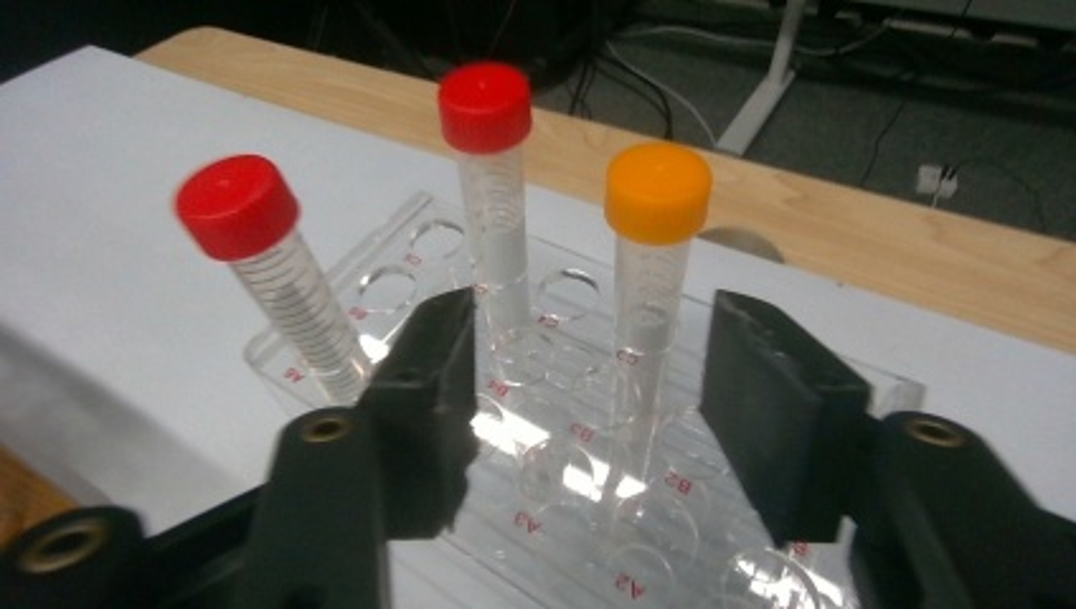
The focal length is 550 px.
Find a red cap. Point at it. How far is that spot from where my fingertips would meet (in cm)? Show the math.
Where the fingertips would meet: at (580, 336), depth ~ 11.2 cm
Red cap: at (237, 209), depth ~ 10.2 cm
Ahead = object depth - fingertip depth = 10.2 - 11.2 = -1.0 cm
Right of the fingertips ~ -6.5 cm
Down from the fingertips ~ -2.4 cm
Distance = sqrt(ahead**2 + right**2 + down**2) = sqrt((-1.0)**2 + (-6.5)**2 + (-2.4)**2) = 7.0 cm
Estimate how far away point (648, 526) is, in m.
0.116
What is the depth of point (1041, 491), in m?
0.182
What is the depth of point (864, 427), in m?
0.069
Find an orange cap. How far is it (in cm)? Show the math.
Position in the image: (658, 178)
Edges: (649, 242), (664, 144)
Size in the image = sqrt((664 - 649)**2 + (242 - 144)**2) = 99 px
Real size ~ 2.1 cm
Depth = focal length * real size / size in the image = 550 * 2.1 / 99 = 11.7 cm
